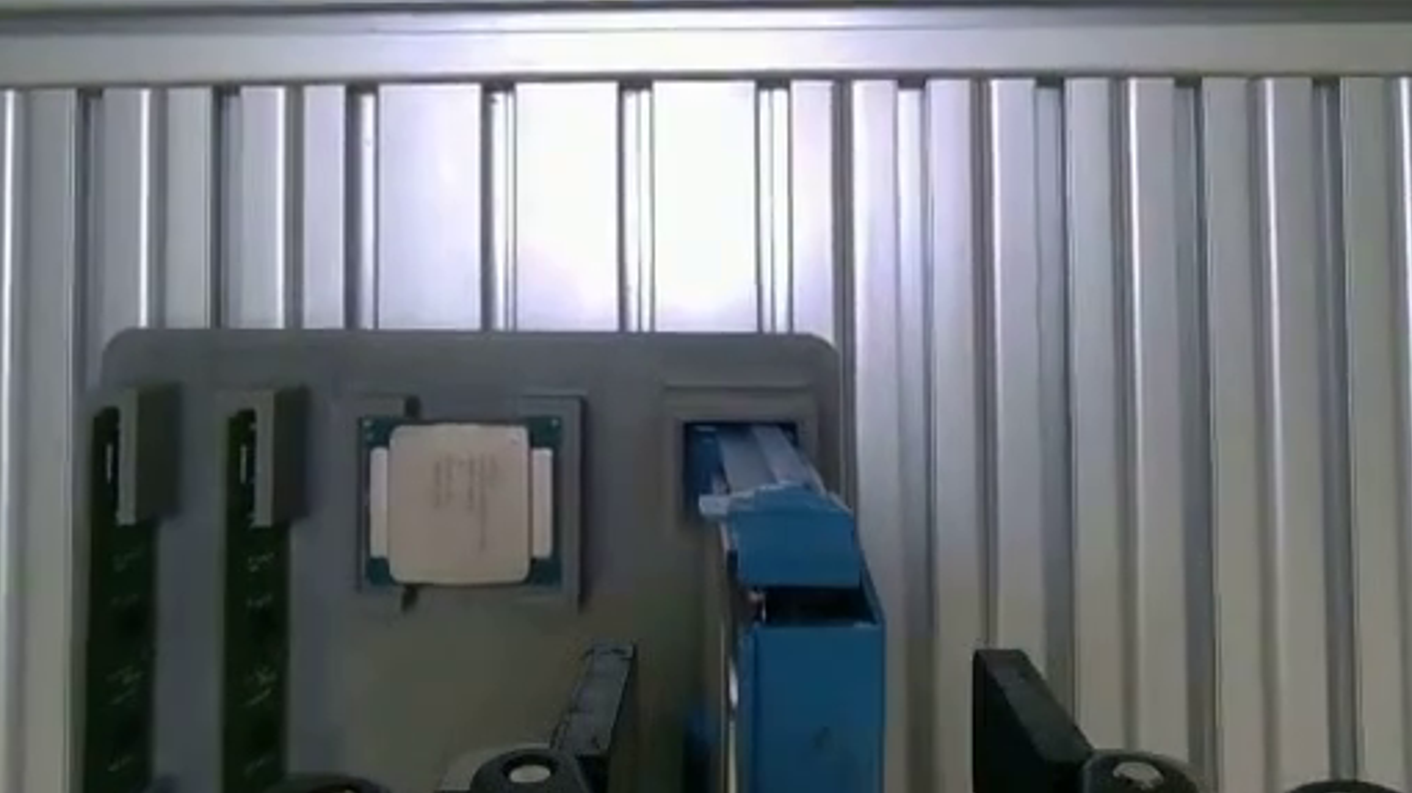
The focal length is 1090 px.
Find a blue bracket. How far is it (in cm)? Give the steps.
Pixel: (811, 639)
Endpoints: (735, 627), (880, 606)
Apparent size = √((880 - 735)² + (627 - 606)²) = 147 px
Actual size ≈ 2.1 cm
Distance from the camera = focal length × actual size / apparent size = 1090 × 2.1 / 147 = 15.6 cm
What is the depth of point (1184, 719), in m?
0.30
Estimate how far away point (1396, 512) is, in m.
0.31
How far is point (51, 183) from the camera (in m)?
0.31
